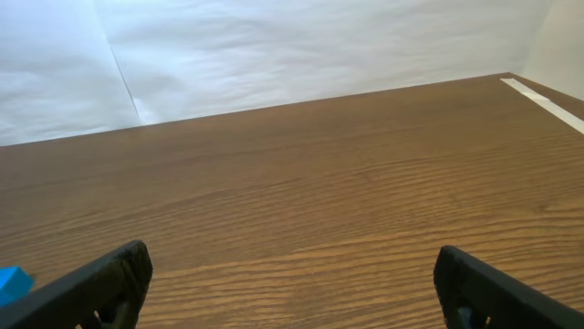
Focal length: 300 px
1. To get my fingers lined up with the blue cube at column 15, row 280, which way and how far do I move sideways?
1: right: 27.4 centimeters
2: left: 27.4 centimeters
2: left: 27.4 centimeters
2. remaining end effector advance to the blue cube at column 15, row 280?
1: 16.3 centimeters
2: 28.6 centimeters
3: 9.2 centimeters
3: 9.2 centimeters
